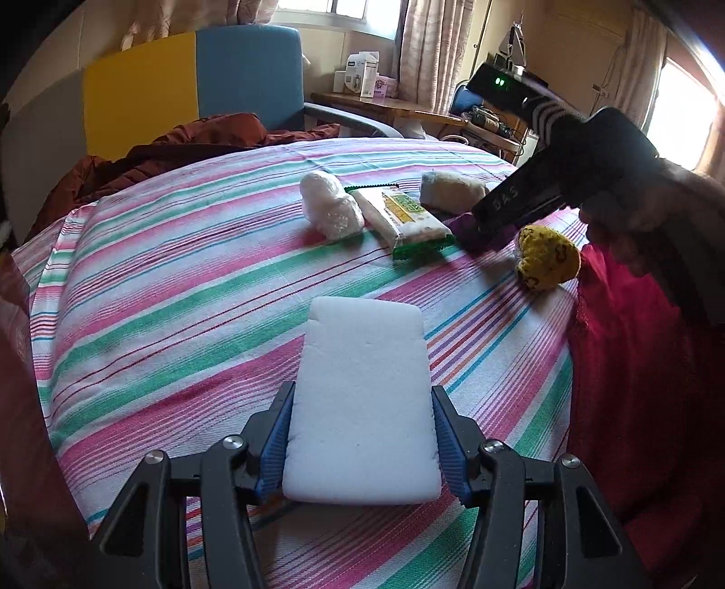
<question>What would you say the width of the white sponge at (363, 399) is? Answer in a sentence.</question>
<answer>To grasp the white sponge at (363, 399), the gripper must open about 5.4 cm.</answer>
